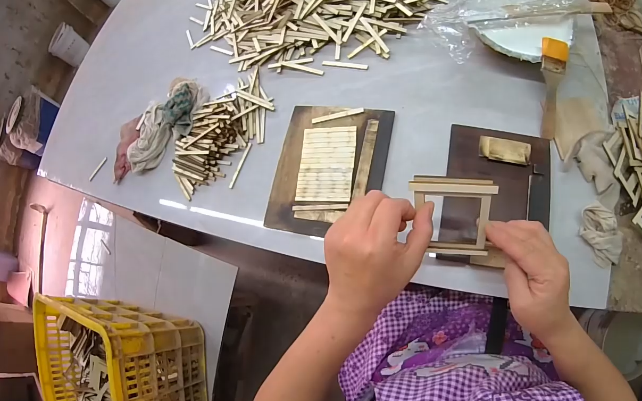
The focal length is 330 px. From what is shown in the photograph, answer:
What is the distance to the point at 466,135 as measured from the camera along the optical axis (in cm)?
40.7

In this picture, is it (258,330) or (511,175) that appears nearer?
(511,175)

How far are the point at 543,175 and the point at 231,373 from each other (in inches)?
47.78

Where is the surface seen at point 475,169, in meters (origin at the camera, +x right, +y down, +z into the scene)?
(0.201, -0.041, 0.393)

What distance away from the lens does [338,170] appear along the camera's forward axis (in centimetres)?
45.1

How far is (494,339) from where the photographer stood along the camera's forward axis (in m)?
0.39

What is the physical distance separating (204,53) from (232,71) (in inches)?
4.25

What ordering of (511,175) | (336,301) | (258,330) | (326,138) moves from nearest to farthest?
1. (336,301)
2. (511,175)
3. (326,138)
4. (258,330)

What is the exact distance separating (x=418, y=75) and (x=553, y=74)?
207 millimetres

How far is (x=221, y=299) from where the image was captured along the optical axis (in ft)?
2.36

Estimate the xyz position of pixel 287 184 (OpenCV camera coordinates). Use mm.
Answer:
(-49, -22, 472)

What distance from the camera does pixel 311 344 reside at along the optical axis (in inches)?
12.11

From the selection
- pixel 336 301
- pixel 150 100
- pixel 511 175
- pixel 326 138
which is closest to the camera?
pixel 336 301

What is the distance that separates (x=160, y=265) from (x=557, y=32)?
40.03 inches

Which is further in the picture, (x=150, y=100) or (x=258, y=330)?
(x=258, y=330)

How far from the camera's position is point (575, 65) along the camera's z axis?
1.262ft

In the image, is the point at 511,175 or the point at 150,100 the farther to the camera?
the point at 150,100

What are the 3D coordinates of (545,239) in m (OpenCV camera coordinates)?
(0.217, 0.038, 0.263)

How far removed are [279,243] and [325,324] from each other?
173mm

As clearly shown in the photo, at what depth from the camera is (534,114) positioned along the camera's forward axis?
0.39m

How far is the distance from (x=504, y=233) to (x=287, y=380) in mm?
264

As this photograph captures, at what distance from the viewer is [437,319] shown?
1.584 feet

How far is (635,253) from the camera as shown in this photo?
0.989 ft
